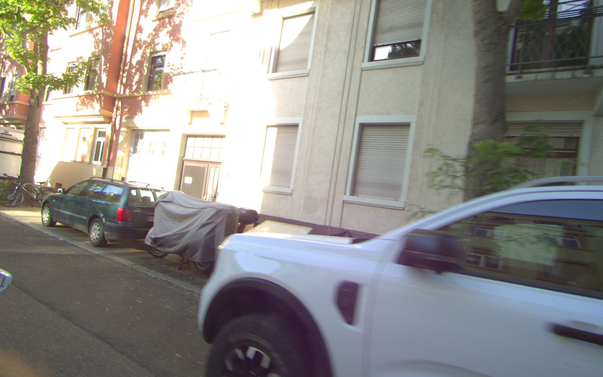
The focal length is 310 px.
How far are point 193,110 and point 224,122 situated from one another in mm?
1471

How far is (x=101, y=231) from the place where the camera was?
22.2ft

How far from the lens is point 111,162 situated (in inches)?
547

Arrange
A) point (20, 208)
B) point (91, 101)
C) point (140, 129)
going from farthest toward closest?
point (91, 101) > point (140, 129) > point (20, 208)

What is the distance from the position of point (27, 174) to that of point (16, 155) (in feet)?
5.76

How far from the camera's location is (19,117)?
18.9m

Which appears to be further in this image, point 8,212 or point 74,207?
point 8,212

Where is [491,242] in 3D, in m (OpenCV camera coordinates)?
(0.98, 0.22, 1.60)

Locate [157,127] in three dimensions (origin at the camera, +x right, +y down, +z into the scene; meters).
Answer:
(-5.85, -2.72, 12.49)

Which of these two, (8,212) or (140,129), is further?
(140,129)

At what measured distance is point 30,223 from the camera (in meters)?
8.55

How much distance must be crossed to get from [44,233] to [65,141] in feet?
37.9

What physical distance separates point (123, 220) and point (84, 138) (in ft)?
39.6

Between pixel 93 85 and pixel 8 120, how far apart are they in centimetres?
990

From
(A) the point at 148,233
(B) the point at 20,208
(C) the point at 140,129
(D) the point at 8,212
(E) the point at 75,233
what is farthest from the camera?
(C) the point at 140,129

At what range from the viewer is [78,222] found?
24.1ft

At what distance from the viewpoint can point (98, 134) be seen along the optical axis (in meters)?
15.1

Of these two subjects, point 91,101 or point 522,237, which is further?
point 91,101

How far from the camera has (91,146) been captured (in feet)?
49.2

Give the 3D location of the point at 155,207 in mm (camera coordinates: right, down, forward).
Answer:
(-2955, 209, 6237)

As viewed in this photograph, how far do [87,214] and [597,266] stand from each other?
8.50 metres

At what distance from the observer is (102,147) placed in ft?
48.4

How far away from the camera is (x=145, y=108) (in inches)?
507
